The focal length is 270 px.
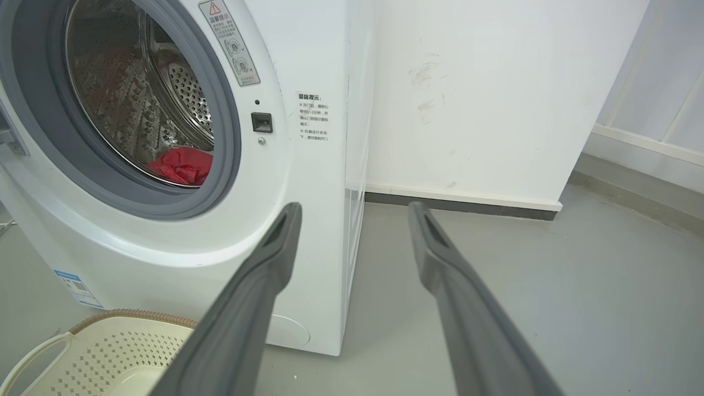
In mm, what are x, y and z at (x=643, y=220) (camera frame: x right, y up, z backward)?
(1118, -99, -972)

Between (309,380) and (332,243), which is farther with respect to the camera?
(309,380)

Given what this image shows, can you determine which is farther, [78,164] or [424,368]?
[424,368]

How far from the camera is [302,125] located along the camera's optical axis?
28.1 cm

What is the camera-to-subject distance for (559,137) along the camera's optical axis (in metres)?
0.81

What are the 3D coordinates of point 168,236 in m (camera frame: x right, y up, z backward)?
(-0.298, -0.068, -0.437)

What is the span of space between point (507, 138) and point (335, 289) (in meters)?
0.74

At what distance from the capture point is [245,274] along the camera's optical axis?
7.6 centimetres

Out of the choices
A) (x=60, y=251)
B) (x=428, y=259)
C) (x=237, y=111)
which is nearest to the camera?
(x=428, y=259)

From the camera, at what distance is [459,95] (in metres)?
0.80

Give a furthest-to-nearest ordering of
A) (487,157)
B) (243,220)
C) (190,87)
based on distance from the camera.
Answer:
(487,157)
(190,87)
(243,220)

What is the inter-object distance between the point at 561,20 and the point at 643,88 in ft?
2.46

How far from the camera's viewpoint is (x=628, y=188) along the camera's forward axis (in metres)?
1.05

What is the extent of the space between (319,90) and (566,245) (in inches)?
38.37

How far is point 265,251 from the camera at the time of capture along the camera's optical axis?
84 millimetres

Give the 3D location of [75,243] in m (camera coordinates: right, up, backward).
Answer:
(-0.484, -0.087, -0.456)

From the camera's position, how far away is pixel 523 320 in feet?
2.06

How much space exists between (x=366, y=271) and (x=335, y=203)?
1.564 ft

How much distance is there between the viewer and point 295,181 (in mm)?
319

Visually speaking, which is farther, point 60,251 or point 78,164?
point 60,251

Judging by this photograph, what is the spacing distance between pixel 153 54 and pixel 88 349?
2.173 feet

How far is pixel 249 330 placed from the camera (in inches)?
2.54

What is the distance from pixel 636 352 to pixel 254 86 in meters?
0.92
